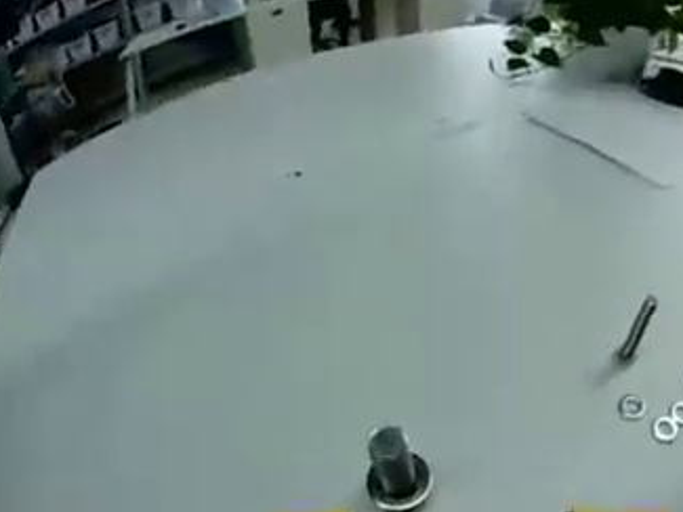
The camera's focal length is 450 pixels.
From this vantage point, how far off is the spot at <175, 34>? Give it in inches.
About 98 inches from the camera.
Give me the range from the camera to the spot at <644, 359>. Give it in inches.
Approximately 10 inches.
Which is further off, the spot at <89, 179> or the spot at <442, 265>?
My answer is the spot at <89, 179>.
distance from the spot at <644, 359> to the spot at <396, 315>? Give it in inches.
About 8 inches.
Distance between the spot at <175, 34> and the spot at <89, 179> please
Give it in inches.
Estimated: 90 inches.
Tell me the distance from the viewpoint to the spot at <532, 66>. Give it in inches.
Estimated at 27 inches.
